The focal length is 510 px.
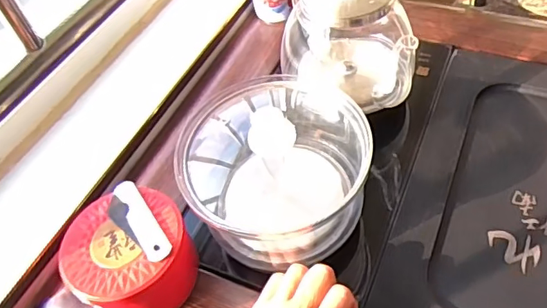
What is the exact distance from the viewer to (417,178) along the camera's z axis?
507 mm

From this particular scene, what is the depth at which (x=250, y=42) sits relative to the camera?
26.60 inches

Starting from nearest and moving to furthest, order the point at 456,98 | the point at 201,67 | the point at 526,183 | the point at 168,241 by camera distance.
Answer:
the point at 168,241, the point at 526,183, the point at 456,98, the point at 201,67

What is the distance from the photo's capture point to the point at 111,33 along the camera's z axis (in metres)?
0.644

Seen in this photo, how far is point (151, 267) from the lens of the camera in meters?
0.414

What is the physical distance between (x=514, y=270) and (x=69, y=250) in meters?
0.384

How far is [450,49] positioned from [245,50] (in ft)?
0.865

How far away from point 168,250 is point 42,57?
220 mm

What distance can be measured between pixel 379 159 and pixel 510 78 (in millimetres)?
179

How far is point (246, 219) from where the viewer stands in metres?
0.480

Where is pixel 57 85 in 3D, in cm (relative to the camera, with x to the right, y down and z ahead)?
(-24.8, -8.0, 59.6)

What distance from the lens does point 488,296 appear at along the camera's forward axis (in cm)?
43.2

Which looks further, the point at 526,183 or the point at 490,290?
the point at 526,183

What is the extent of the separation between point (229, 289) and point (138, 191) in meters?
0.121

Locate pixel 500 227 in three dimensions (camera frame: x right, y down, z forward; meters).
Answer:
(0.215, 0.069, 0.472)

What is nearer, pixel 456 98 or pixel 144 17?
pixel 456 98

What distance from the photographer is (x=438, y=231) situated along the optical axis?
47.2 centimetres

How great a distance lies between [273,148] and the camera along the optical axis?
405 mm

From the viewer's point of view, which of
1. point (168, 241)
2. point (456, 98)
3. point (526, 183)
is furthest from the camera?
point (456, 98)

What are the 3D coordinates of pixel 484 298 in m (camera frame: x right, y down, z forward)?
(0.180, 0.123, 0.430)

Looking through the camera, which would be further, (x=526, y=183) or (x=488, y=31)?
(x=488, y=31)

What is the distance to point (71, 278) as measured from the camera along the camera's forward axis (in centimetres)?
41.8

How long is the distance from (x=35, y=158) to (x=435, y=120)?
44.0 cm
